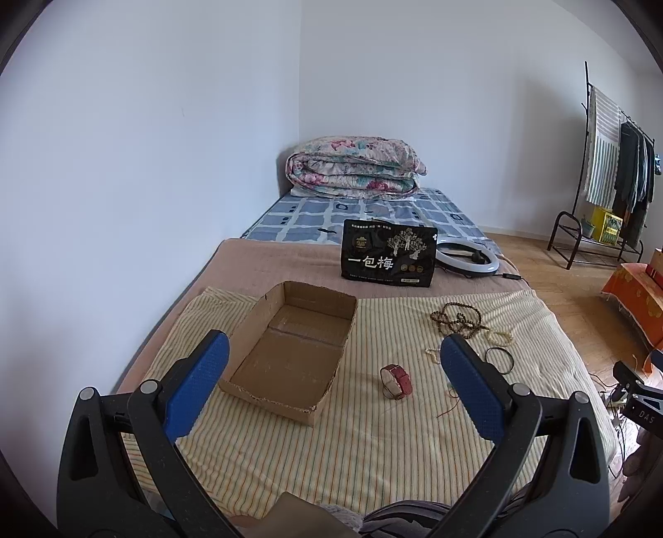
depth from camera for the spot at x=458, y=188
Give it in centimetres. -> 171.8 centimeters
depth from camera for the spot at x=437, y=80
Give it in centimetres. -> 133.7 centimeters
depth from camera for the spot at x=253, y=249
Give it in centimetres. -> 77.1 centimeters
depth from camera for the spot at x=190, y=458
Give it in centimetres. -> 23.5 centimeters
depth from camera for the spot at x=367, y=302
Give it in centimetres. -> 56.6 centimeters
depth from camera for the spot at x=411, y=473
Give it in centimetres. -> 24.0 centimeters
